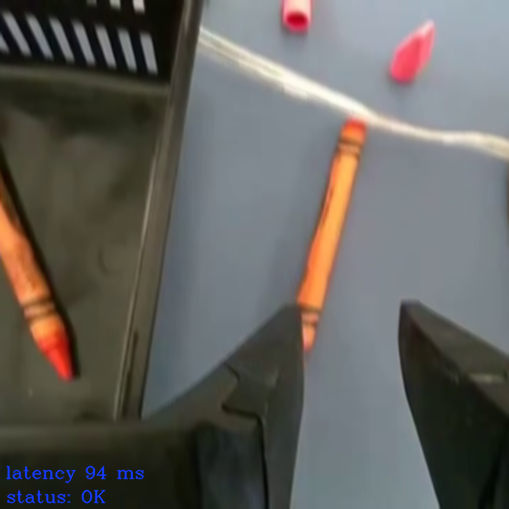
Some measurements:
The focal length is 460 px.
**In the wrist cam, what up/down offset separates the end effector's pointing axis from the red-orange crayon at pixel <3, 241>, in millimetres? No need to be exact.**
Up: 10mm.

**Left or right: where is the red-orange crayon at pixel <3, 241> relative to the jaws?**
Left.

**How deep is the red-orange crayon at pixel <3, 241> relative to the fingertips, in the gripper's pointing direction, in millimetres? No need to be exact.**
36mm.

